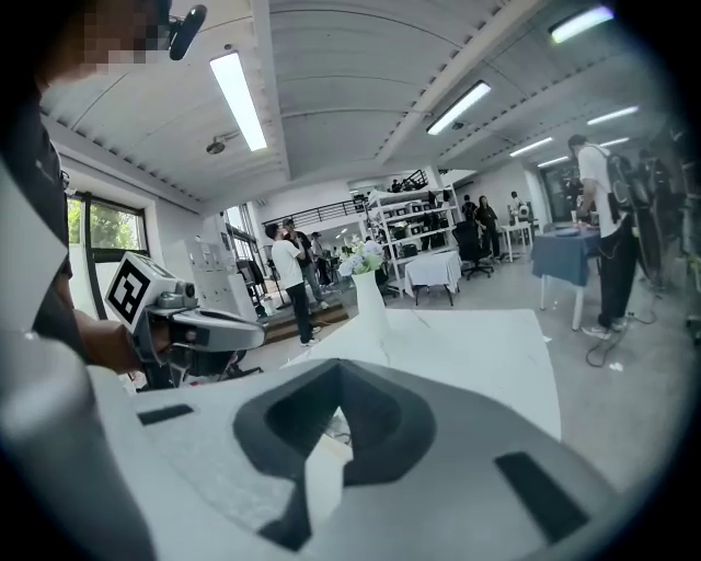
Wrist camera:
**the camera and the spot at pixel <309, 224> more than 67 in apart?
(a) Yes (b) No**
(a) Yes

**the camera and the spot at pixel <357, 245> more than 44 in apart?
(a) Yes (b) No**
(b) No

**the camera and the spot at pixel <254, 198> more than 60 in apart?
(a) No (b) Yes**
(b) Yes

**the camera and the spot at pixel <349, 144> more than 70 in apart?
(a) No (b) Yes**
(b) Yes

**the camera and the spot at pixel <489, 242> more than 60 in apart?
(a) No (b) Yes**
(b) Yes

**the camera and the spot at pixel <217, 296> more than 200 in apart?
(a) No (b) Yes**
(a) No

